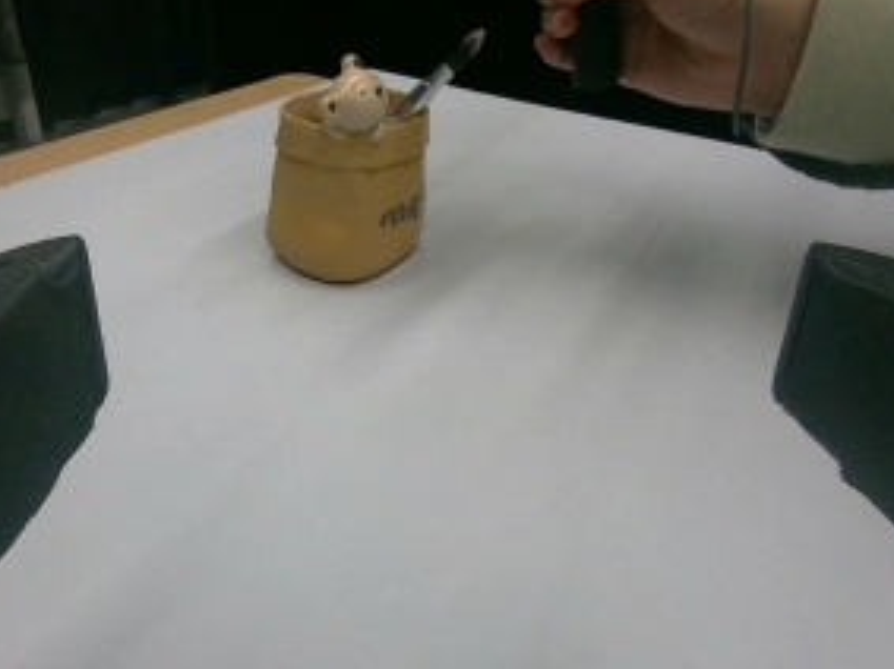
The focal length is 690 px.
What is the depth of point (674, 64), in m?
0.334
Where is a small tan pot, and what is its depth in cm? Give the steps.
Location: (349, 184)
Endpoints: (271, 181), (425, 198)
Size in pixels = √((425 - 271)² + (198 - 181)²) = 155 px
Physical size ≈ 7.8 cm
Depth = focal length · physical size / size in pixels = 690 · 7.8 / 155 = 34.7 cm
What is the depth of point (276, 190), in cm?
34.2
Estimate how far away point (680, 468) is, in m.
0.247
